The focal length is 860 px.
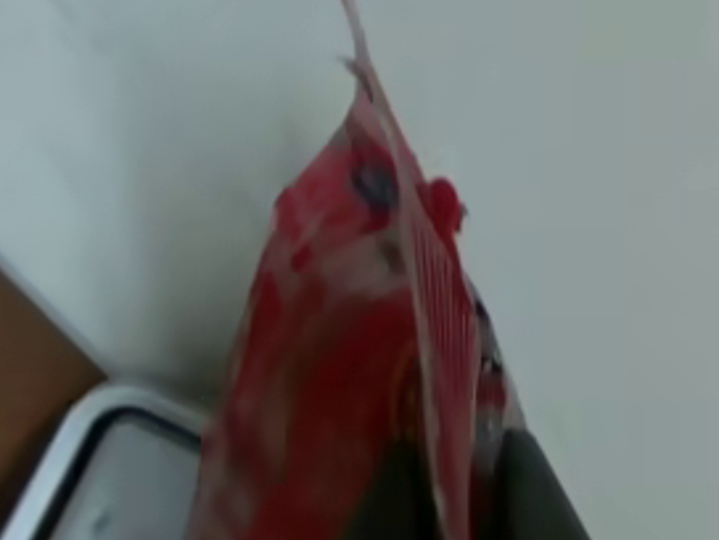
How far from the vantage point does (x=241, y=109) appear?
31.3 centimetres

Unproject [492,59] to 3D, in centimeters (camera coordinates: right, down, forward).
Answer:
(4.3, -6.7, 26.5)

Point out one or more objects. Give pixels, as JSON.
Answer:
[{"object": "thin red packet", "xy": [337, 382]}, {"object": "dark glass window", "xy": [99, 533]}]

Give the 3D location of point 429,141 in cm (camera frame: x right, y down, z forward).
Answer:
(2.4, -4.4, 28.8)

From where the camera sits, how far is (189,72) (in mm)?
314

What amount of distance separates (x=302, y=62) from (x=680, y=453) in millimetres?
201

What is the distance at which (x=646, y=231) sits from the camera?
10.86 inches

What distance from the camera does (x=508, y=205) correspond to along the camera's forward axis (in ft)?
0.949

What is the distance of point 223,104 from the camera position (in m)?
0.315

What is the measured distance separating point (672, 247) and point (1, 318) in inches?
11.95

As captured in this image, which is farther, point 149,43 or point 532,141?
point 149,43

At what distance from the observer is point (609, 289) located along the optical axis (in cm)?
29.3

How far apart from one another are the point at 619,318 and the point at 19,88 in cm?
25.2

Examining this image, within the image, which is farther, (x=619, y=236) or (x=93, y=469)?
(x=93, y=469)

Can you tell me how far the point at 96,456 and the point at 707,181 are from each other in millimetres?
236

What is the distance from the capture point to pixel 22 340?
41.9 centimetres

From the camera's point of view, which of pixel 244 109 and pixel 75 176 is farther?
pixel 75 176

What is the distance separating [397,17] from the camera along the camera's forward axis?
0.269 m
